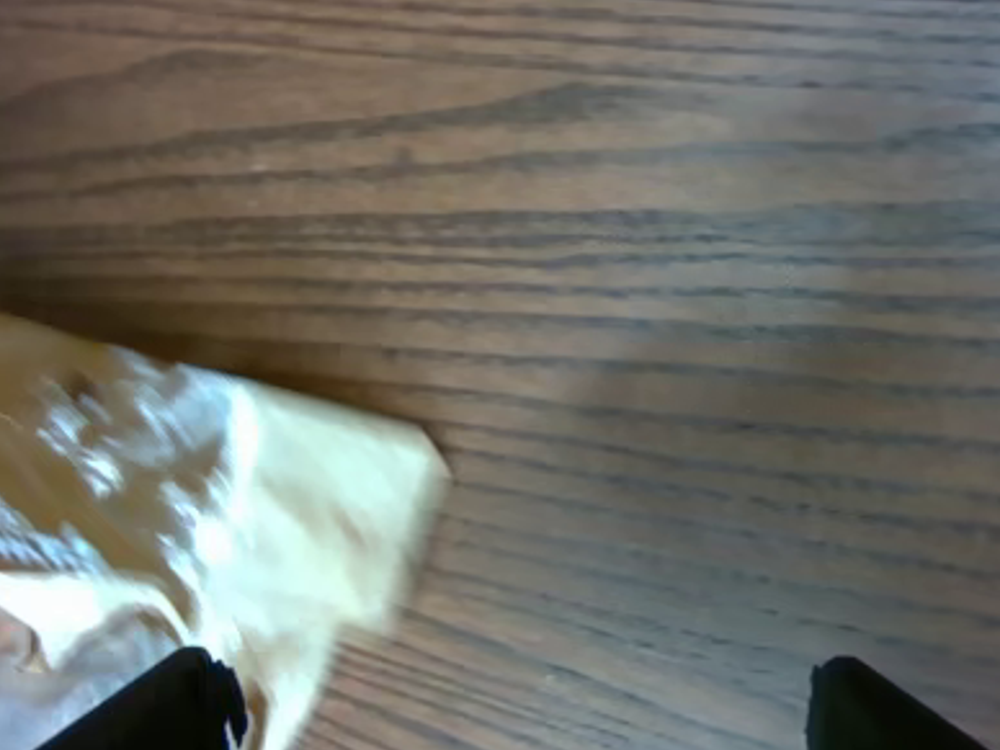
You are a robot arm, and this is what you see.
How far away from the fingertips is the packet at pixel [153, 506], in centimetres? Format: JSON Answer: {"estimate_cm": 14.0}
